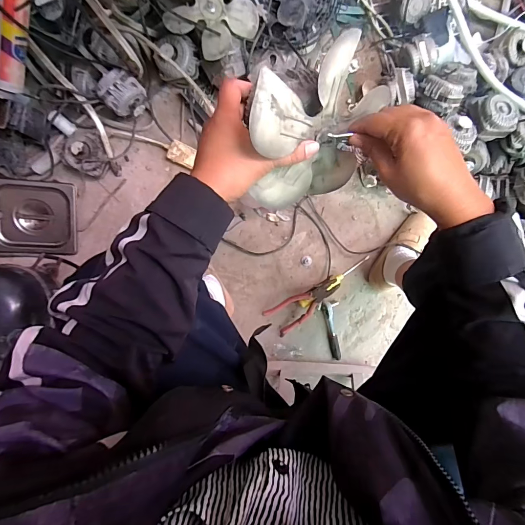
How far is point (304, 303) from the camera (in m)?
0.81
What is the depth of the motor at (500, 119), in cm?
76.8
